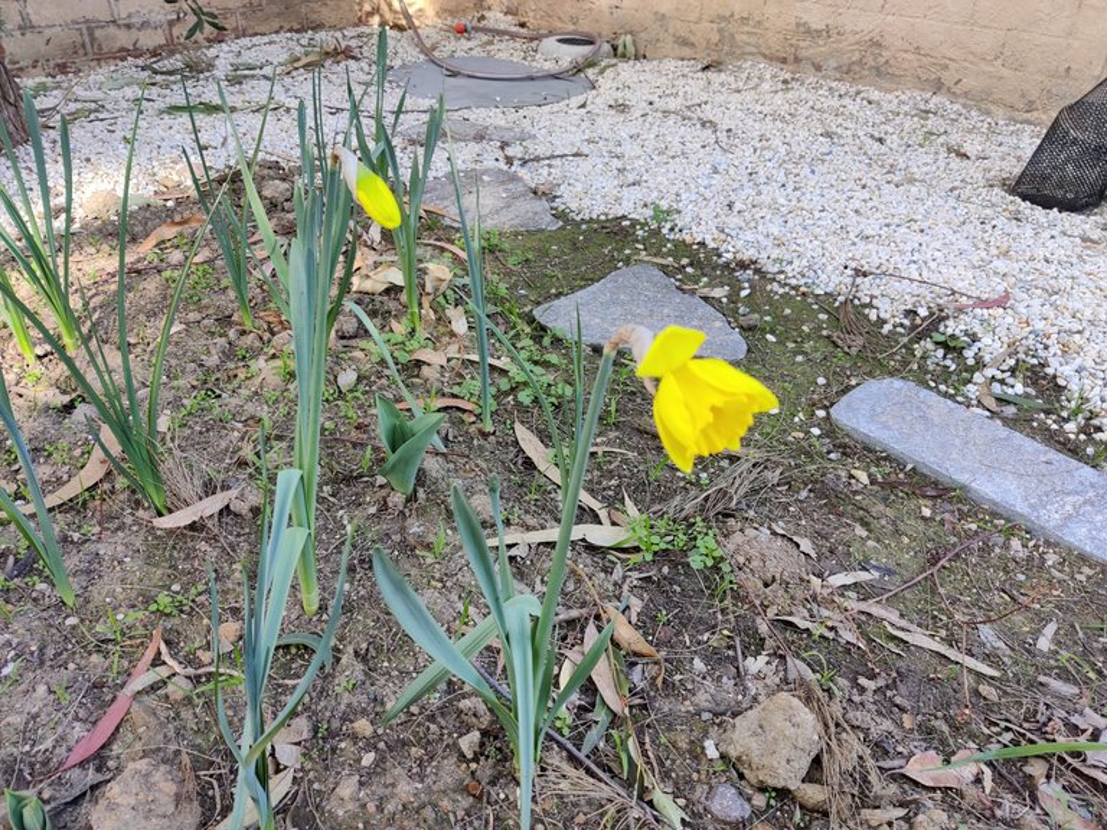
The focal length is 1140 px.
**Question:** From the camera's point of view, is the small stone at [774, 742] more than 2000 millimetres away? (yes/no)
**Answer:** no

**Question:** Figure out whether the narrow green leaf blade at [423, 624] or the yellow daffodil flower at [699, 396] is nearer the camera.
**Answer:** Of the yellow daffodil flower at [699, 396] and the narrow green leaf blade at [423, 624], the lower depth value goes to the yellow daffodil flower.

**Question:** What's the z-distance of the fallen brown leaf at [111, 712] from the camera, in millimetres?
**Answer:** The distance from the camera to the fallen brown leaf at [111, 712] is 897 millimetres.

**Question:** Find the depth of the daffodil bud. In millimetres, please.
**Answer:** The daffodil bud has a depth from the camera of 858 millimetres.

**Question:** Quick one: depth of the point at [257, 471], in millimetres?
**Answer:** Along the camera's viewing axis, the point at [257, 471] is 1130 millimetres out.

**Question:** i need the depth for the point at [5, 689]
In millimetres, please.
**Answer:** The estimated depth of the point at [5, 689] from the camera is 908 millimetres.

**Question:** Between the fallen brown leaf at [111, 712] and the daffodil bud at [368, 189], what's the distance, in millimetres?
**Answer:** The estimated distance from the daffodil bud at [368, 189] to the fallen brown leaf at [111, 712] is 458 millimetres.

